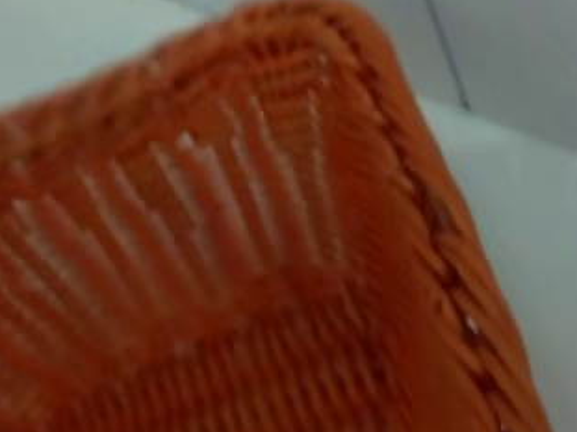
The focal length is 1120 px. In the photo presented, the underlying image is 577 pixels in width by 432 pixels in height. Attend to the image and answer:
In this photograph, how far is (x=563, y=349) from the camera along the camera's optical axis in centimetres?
36.6

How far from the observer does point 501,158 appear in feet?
1.36

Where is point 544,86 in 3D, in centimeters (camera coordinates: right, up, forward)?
(8.6, 4.3, 37.9)

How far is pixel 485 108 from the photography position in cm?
41.2

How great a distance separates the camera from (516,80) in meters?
0.39

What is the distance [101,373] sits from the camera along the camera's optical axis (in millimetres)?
424

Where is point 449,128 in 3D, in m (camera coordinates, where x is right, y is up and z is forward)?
(0.061, 0.033, 0.429)

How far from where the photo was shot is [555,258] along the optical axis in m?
0.39

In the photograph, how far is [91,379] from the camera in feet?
1.39

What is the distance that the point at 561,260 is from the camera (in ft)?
1.26

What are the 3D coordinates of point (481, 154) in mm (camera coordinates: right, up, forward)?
(72, 23, 419)

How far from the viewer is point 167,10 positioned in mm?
512
